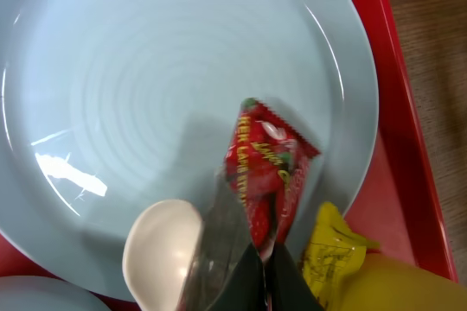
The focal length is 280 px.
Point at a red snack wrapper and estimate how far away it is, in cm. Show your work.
Pixel: (271, 154)
Opposite edges: (225, 162), (301, 190)
Apparent size = sqrt((301 - 225)^2 + (190 - 162)^2) = 81 px
True size: about 3.7 cm
Depth = focal length * true size / apparent size = 280 * 3.7 / 81 = 12.8 cm
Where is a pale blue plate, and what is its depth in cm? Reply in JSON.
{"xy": [125, 76], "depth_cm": 13.5}
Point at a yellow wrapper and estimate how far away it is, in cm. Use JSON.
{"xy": [336, 247], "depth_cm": 12.0}
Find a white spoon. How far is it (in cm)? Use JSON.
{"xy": [166, 231], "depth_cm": 11.8}
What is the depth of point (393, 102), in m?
0.160
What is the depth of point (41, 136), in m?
0.128
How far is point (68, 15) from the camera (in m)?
0.128
